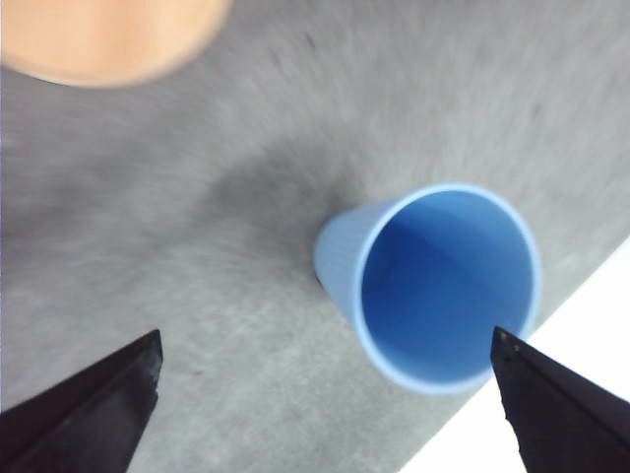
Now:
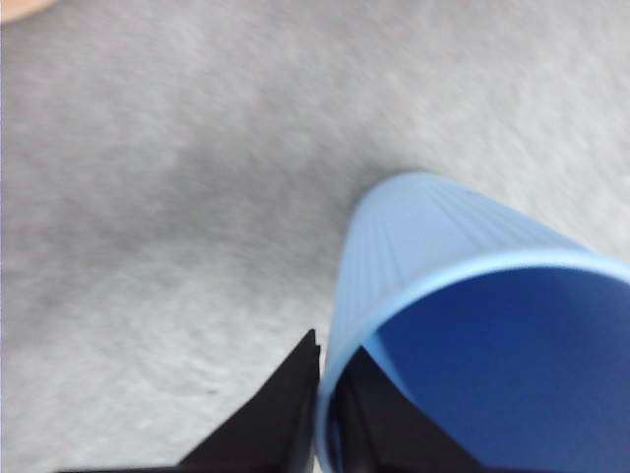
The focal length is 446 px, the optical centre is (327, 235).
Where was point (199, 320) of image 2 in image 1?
[199, 310]
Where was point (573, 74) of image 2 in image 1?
[468, 170]
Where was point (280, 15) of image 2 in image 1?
[287, 108]
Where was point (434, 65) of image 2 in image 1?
[381, 152]
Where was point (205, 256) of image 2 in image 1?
[212, 261]
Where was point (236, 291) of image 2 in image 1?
[231, 290]
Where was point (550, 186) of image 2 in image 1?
hidden
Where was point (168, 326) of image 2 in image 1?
[175, 312]
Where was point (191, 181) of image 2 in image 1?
[212, 205]
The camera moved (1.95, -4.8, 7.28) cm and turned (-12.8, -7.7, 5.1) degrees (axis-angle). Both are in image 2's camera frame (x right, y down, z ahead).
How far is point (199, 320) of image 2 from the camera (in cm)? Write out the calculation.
Same point in image 1: (199, 310)
Lens distortion: small
Corrected for the turn = (199, 310) rotated by (12.8, 7.7, -5.1) degrees = (266, 217)
Shift in y = 217 - 320 = -103 px
Pixels from centre = 217 - 235 = -18 px
Depth = (focal length · move down - pixels from centre · move ahead) / shift = (446 · (-4.8) - (-18) · 7.28) / (-103) = (-2140.8 - (-131.04)) / (-103) = -2009.76 / (-103) = 19.5 cm
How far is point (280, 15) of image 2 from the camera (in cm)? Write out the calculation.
Same point in image 1: (287, 108)
Lens distortion: small
Corrected for the turn = (287, 108) rotated by (12.8, 7.7, -5.1) degrees = (329, -6)
Shift in x = 329 - 280 = 49 px
Pixels from centre = 329 - 327 = 2 px
Depth = (focal length · move right - pixels from centre · move ahead) / shift = (446 · 1.95 - 2 · 7.28) / 49 = (869.7 - 14.56) / 49 = 855.14 / 49 = 17.5 cm
